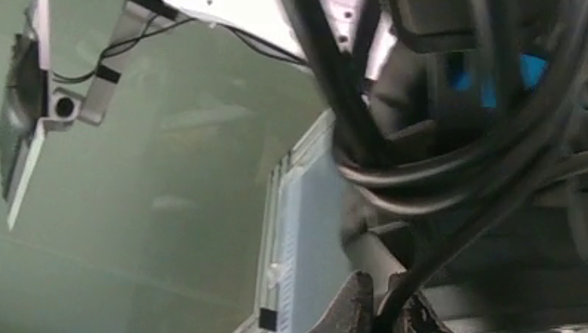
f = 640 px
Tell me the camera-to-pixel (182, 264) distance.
About 65.9 in
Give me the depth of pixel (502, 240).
About 5.1 in
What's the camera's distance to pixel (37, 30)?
About 26.9 in
